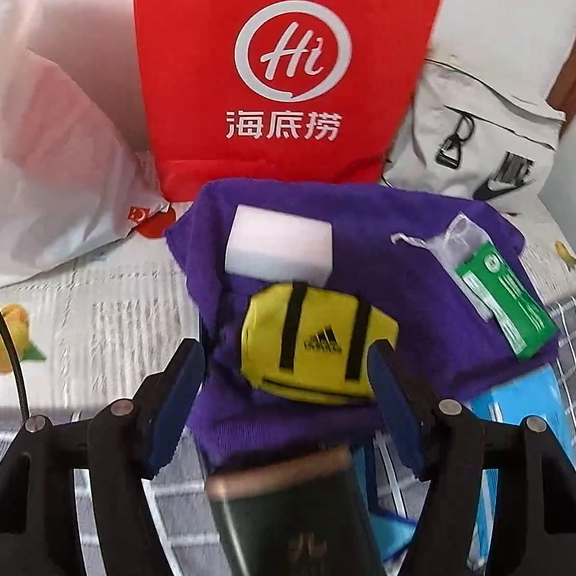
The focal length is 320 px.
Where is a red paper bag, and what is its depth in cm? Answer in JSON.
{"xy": [286, 61], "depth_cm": 19.7}
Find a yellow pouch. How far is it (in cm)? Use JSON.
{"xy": [317, 344], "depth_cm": 21.3}
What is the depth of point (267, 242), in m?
0.240
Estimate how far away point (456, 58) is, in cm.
24.1
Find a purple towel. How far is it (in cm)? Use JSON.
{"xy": [394, 277], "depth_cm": 28.4}
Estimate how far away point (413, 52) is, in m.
0.200
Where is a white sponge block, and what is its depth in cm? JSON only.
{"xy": [281, 247], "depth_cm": 24.0}
